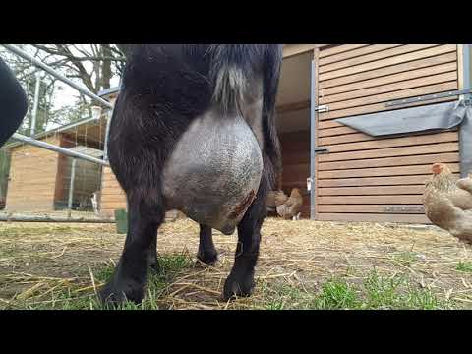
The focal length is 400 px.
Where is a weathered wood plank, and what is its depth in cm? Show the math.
Pixel: (390, 161)
Opposite edges: (318, 167), (458, 156)
Size in pixels = sqrt((458 - 318)**2 + (167 - 156)**2) = 140 px
Physical size ~ 150.0 cm
Depth = focal length * physical size / size in pixels = 400 * 150.0 / 140 = 428.6 cm
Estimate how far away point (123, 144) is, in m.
1.77
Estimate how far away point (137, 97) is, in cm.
175.1
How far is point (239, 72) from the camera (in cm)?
169.9
